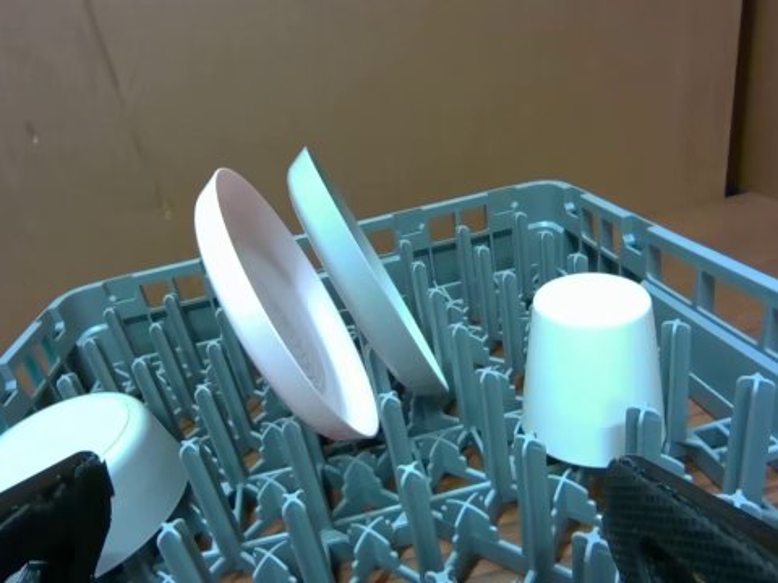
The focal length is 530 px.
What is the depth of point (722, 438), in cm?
30.1
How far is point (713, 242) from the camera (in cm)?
54.7
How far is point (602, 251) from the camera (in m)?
0.432
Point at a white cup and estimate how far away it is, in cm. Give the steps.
Position in the image: (592, 361)
Opposite edges: (592, 274), (592, 467)
Size in the image = 467 - 274 = 193 px
Physical size ≈ 10.1 cm
Distance from the camera = focal length · physical size / size in the image = 530 · 10.1 / 193 = 27.7 cm
